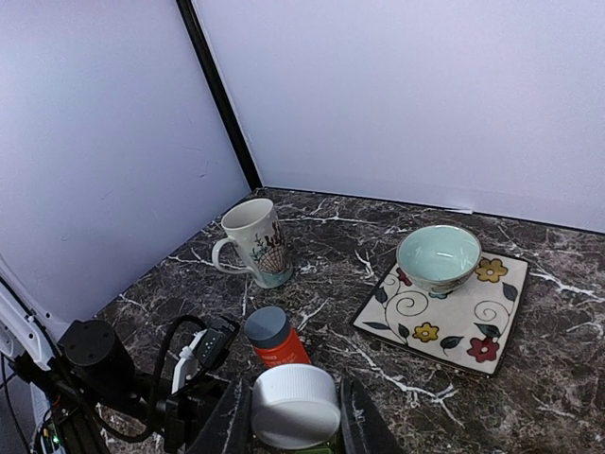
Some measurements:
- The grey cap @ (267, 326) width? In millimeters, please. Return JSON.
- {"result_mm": 48}
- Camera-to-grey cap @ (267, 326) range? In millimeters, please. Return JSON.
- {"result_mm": 345}
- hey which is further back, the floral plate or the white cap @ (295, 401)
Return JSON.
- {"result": "floral plate"}
